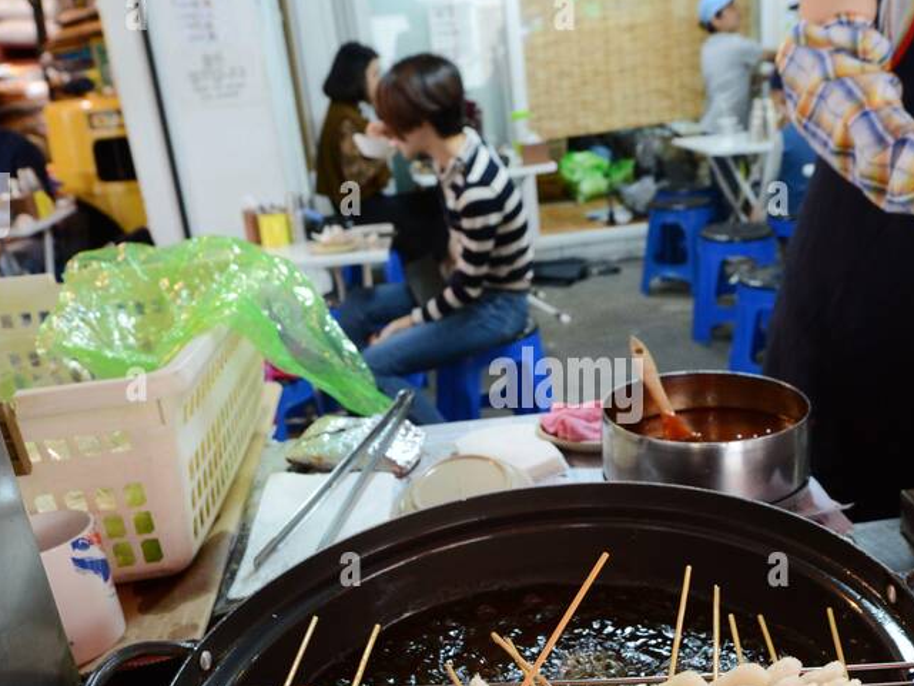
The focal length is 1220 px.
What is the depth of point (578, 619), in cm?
83.6
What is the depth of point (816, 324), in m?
1.330
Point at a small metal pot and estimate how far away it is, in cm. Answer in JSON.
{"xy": [712, 457], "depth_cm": 90.0}
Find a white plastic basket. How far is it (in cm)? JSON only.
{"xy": [121, 429], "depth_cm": 100.2}
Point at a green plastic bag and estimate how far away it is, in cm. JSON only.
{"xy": [201, 300], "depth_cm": 113.9}
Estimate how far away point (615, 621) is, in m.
0.831
